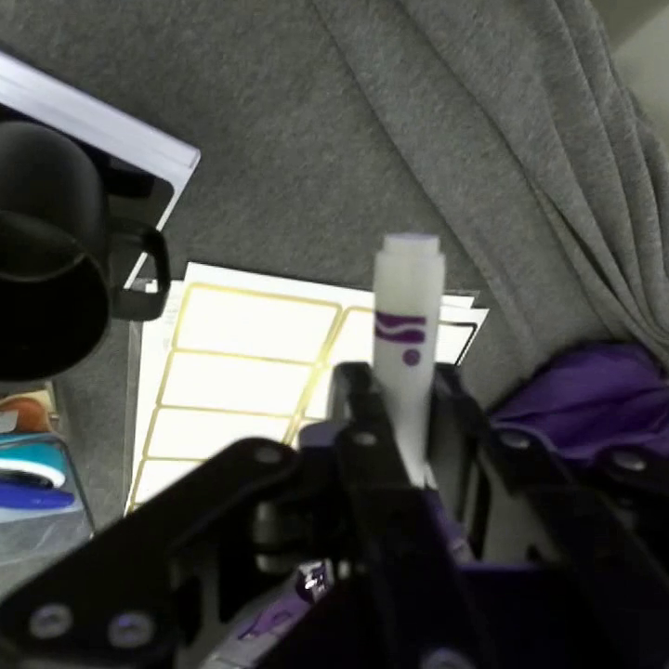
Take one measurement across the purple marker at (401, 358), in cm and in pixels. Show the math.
Actual size ~ 1.4 cm
Endpoints: (374, 357), (435, 360)
Apparent size = sqrt((435 - 374)**2 + (360 - 357)**2) = 61 px
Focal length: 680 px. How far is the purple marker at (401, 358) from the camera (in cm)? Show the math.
Distance = focal length * actual size / apparent size = 680 * 1.4 / 61 = 15.6 cm
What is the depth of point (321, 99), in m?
0.362
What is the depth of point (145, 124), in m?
0.343
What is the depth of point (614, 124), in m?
0.406
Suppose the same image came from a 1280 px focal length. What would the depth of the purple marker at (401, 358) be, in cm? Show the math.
Distance = focal length * actual size / apparent size = 1280 * 1.4 / 61 = 29.4 cm
